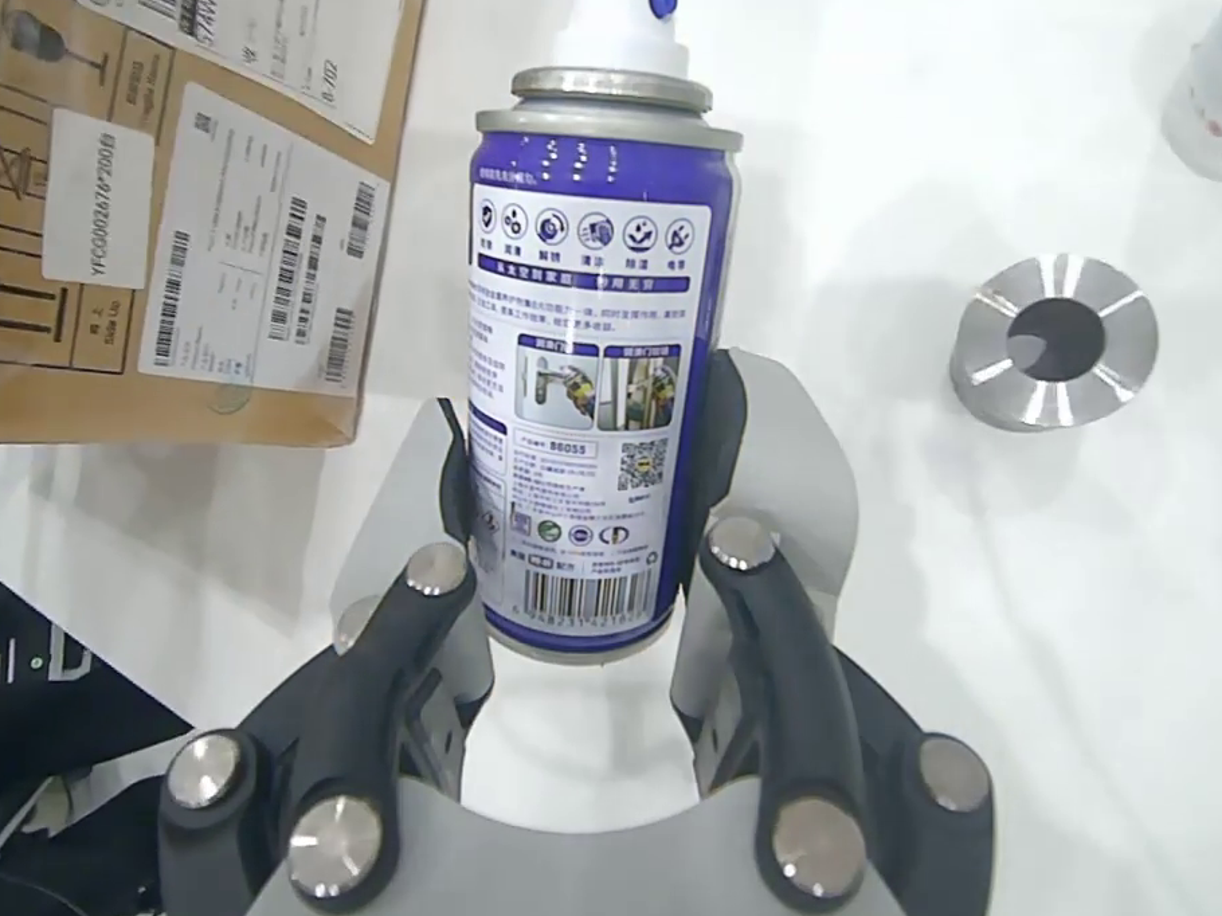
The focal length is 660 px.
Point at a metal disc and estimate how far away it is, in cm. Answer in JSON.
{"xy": [1057, 343], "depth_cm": 13.9}
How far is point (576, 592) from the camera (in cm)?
10.5
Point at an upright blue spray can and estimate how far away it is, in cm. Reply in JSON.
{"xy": [602, 271], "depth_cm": 8.6}
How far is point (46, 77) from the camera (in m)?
0.17
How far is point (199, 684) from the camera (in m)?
0.35
